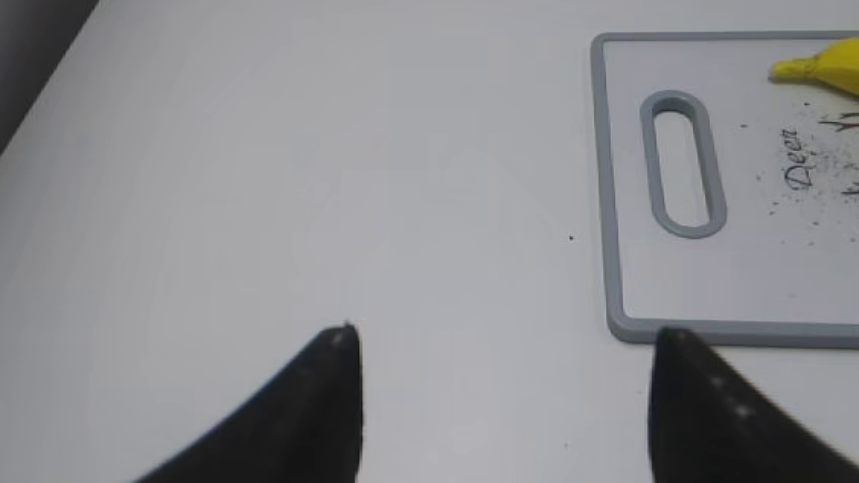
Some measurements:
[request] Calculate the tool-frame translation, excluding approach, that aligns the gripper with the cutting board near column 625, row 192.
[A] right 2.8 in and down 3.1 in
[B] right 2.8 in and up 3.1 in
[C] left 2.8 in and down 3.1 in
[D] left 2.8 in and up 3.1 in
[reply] [A]
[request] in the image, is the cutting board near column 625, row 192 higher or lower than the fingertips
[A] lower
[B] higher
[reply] [B]
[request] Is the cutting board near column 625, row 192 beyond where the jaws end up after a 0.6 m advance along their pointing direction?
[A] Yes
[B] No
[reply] [B]
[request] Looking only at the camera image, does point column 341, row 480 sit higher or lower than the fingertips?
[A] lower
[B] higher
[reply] [A]
